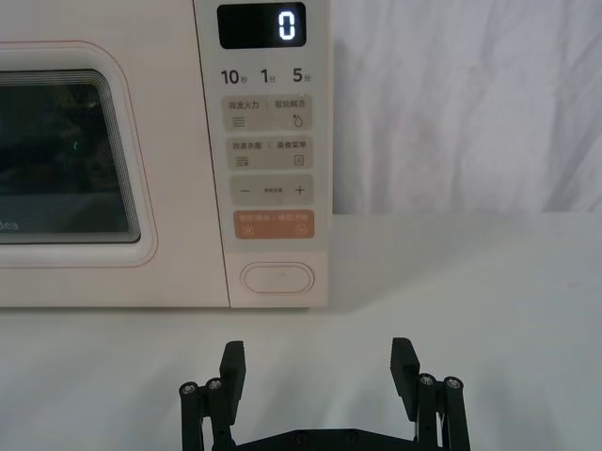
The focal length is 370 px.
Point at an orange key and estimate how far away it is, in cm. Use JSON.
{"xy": [274, 225], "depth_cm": 27.5}
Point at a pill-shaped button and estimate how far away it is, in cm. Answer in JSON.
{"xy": [277, 279], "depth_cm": 29.5}
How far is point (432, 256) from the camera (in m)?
0.409
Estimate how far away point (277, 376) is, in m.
0.257
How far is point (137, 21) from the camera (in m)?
0.223
